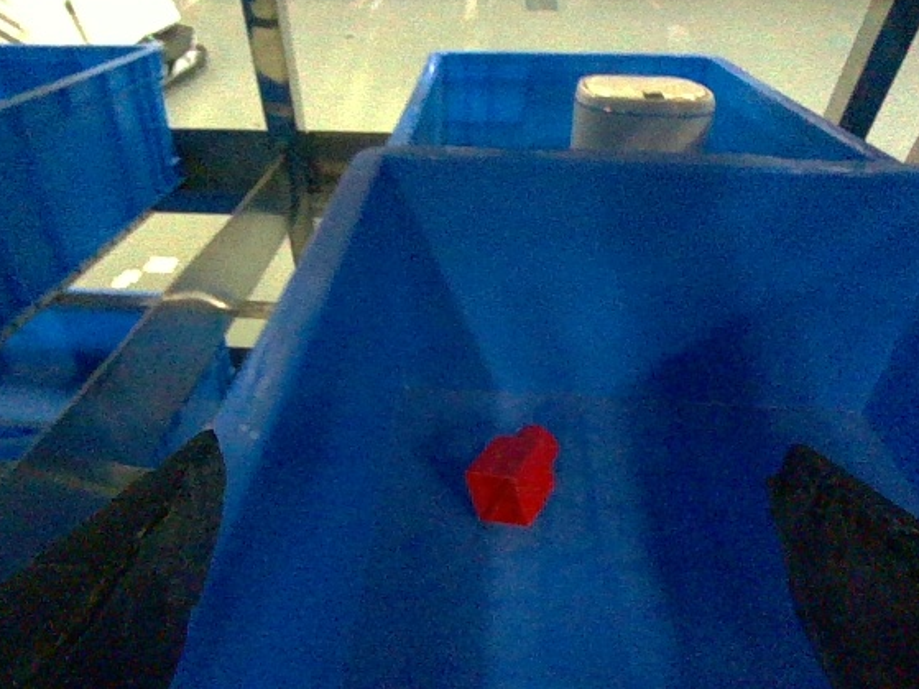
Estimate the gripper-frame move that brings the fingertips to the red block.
Right by 2.7 centimeters, then down by 18.3 centimeters, then forward by 18.1 centimeters
